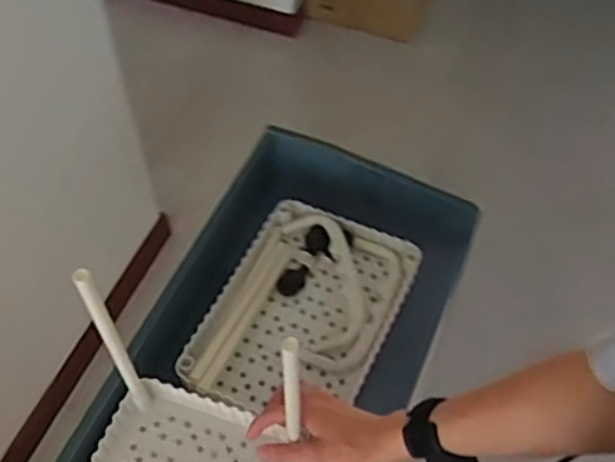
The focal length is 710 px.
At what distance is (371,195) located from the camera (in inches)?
37.75

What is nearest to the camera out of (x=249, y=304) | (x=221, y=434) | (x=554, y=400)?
(x=554, y=400)

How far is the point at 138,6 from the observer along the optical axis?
2714 millimetres

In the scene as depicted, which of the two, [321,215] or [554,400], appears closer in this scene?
[554,400]

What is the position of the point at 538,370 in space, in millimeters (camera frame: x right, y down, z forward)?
(175, 106, 530)

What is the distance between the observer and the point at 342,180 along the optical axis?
952 mm

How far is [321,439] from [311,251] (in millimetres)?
314

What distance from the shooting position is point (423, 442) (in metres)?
0.613

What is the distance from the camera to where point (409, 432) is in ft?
2.022

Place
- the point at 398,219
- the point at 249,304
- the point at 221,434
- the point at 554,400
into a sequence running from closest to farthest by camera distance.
1. the point at 554,400
2. the point at 221,434
3. the point at 249,304
4. the point at 398,219

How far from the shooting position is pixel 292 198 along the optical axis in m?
0.958

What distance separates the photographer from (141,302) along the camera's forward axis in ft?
6.228

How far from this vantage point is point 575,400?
0.503 meters

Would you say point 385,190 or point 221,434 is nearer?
point 221,434

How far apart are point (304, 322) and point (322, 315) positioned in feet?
0.080

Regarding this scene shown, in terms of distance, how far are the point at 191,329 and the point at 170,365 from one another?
5.0 cm

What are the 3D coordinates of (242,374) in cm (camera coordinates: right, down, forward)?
(-7.8, 17.0, 82.3)

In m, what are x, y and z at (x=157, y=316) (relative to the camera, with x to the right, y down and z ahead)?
(-0.171, 0.098, 0.799)

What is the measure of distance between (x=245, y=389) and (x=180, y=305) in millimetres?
125

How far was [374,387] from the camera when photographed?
3.290 ft

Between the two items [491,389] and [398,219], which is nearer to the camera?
[491,389]

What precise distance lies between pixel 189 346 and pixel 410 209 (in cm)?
34.3

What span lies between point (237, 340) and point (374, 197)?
0.271 m
